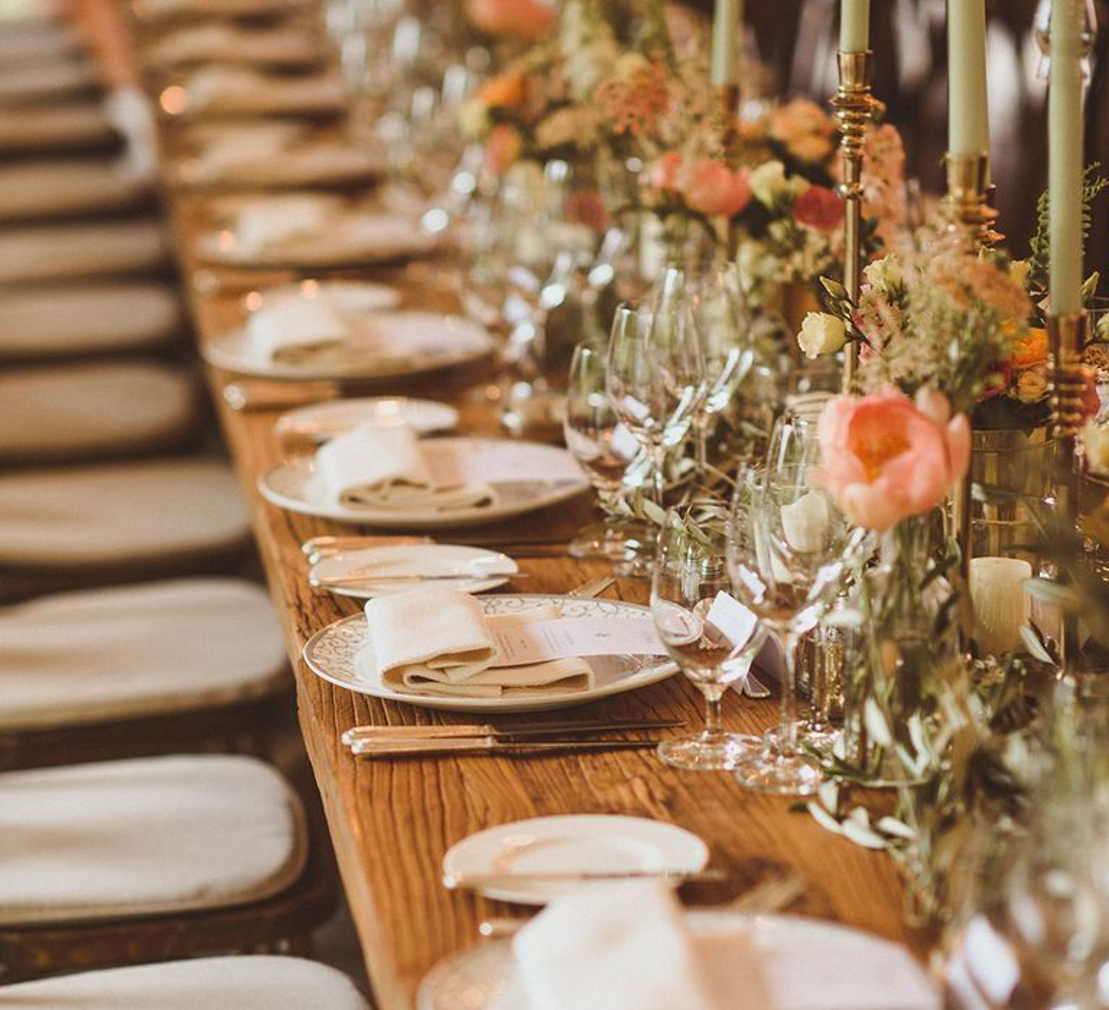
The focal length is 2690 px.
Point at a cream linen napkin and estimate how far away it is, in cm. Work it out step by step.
Position in the image: (454, 650)
Endpoints: (370, 629), (592, 678)
Apparent span = √((592 - 370)² + (678 - 629)²) = 227 px
Physical span ≈ 15.7 cm
Distance from the camera = focal length · physical span / apparent span = 2690 · 15.7 / 227 = 186.0 cm
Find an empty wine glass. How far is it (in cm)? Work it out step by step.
Position in the image: (786, 579)
Endpoints: (783, 792), (789, 414)
Apparent span = √((789 - 783)² + (792 - 414)²) = 378 px
Physical span ≈ 24.2 cm
Distance from the camera = focal length · physical span / apparent span = 2690 · 24.2 / 378 = 172.2 cm
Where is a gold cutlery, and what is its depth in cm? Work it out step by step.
Position in the image: (506, 730)
Endpoints: (344, 736), (682, 722)
Apparent span = √((682 - 344)² + (736 - 722)²) = 338 px
Physical span ≈ 22.8 cm
Distance from the camera = focal length · physical span / apparent span = 2690 · 22.8 / 338 = 181.5 cm
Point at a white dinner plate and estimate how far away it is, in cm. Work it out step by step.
Position in the image: (608, 670)
Endpoints: (305, 661), (669, 661)
Apparent span = 669 - 305 = 364 px
Physical span ≈ 25.7 cm
Distance from the camera = focal length · physical span / apparent span = 2690 · 25.7 / 364 = 189.9 cm
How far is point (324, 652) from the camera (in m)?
1.925
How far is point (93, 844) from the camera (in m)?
2.279
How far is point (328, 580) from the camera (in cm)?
208.3
